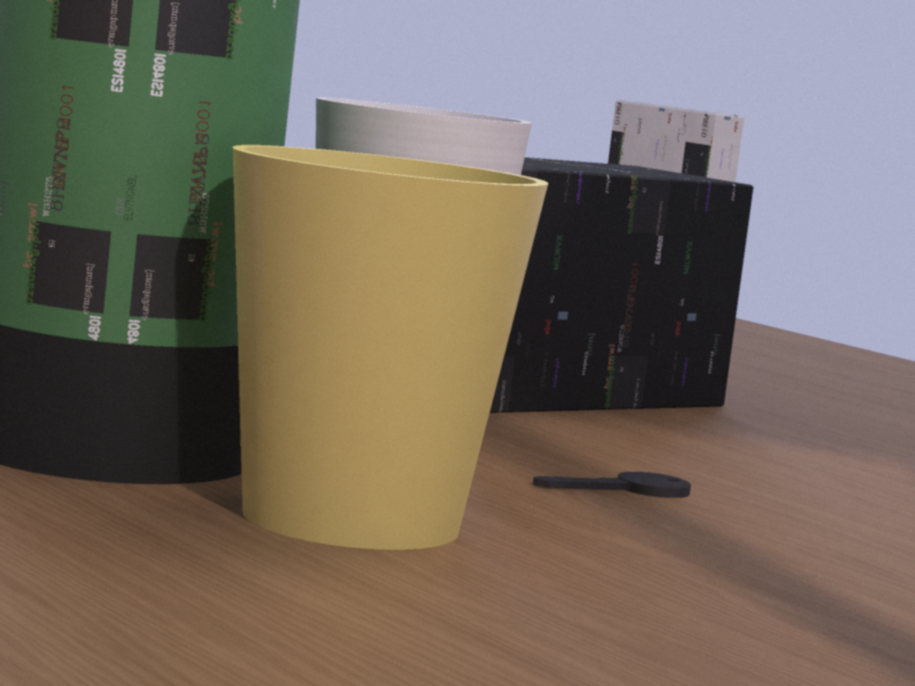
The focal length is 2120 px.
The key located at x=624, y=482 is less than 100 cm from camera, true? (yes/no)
yes
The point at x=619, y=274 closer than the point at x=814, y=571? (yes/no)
no
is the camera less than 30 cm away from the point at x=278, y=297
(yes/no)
no
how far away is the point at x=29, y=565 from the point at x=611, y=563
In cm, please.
roughly 16.1 cm
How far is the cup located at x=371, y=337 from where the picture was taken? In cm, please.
roughly 54.3 cm
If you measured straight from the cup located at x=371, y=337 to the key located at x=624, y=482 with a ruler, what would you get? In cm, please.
roughly 15.9 cm
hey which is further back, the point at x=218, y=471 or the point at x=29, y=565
the point at x=218, y=471
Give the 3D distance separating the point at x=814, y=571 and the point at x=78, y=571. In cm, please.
roughly 21.1 cm
